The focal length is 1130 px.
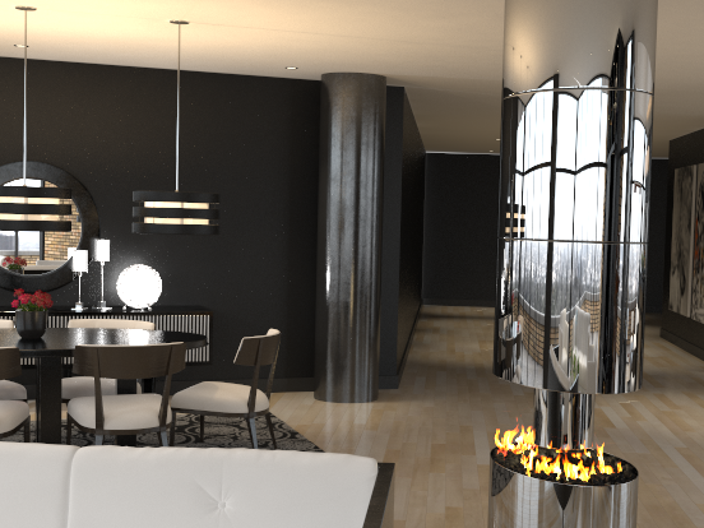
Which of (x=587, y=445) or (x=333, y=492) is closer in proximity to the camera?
(x=333, y=492)

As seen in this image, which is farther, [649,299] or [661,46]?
[649,299]

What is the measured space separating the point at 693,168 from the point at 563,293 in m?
9.92

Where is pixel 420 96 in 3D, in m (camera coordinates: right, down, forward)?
(0.66, -1.62, 10.91)

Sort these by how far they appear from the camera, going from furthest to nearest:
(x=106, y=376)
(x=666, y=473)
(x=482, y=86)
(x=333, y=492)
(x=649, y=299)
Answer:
(x=649, y=299)
(x=482, y=86)
(x=666, y=473)
(x=106, y=376)
(x=333, y=492)

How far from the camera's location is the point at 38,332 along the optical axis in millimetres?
6895

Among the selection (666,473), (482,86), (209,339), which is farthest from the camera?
(482,86)

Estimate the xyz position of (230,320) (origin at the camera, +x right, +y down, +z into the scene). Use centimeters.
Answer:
(-104, 49, 977)

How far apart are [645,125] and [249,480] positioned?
2087 mm

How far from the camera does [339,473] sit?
3.53m

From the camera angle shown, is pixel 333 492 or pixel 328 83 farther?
pixel 328 83

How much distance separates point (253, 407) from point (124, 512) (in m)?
3.51

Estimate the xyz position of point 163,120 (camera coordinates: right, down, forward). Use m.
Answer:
(-1.55, -1.19, 9.52)

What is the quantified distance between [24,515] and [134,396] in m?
3.28

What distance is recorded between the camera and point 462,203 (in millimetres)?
20077

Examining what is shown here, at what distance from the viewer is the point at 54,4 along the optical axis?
6715 millimetres

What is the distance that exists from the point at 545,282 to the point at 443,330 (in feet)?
36.9

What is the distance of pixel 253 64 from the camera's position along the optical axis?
9033mm

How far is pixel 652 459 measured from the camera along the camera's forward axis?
7342 millimetres

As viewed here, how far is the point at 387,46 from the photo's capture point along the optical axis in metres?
7.82

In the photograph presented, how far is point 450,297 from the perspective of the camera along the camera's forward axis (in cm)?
2016

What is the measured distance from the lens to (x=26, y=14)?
686 cm

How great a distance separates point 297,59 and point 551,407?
184 inches
